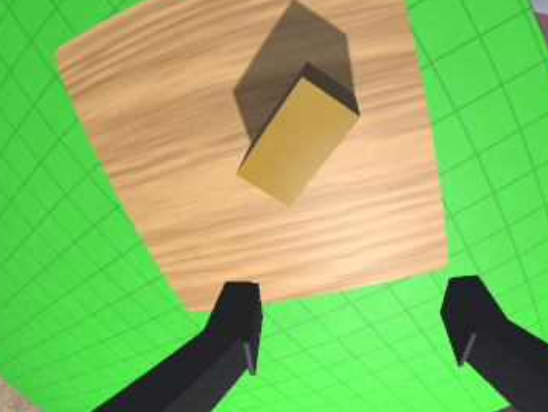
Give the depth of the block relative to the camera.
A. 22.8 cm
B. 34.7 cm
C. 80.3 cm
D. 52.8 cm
A
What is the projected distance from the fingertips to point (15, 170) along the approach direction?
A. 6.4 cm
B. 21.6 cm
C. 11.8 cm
B
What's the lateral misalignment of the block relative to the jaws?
Left by 1.7 cm
